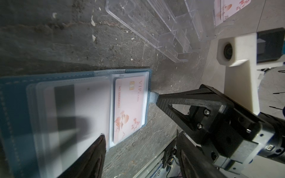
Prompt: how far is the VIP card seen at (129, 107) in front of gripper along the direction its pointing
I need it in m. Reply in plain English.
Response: To be level with the VIP card seen at (129, 107), the gripper must still advance 0.055 m.

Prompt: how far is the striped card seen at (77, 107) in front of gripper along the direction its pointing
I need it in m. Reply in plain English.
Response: To be level with the striped card seen at (77, 107), the gripper must still advance 0.011 m.

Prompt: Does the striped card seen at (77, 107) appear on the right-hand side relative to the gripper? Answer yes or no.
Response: no

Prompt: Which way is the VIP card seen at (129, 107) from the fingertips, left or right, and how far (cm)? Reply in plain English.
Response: The lateral offset of the VIP card seen at (129, 107) from the gripper fingertips is 1.7 cm to the left.

